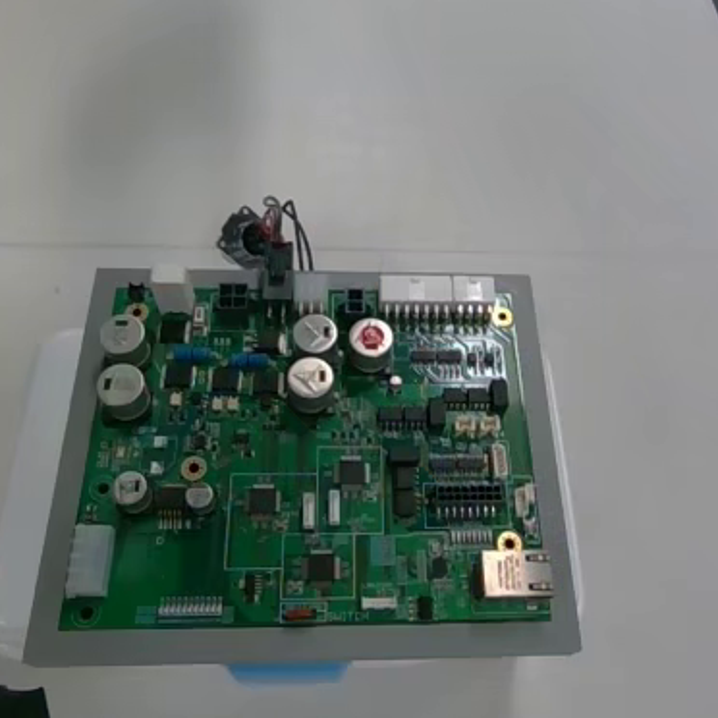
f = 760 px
The breadth of the green circuit board located at (429, 483) is about 17.0 centimetres.
The estimated depth of the green circuit board located at (429, 483) from the camera is 29.1 centimetres.
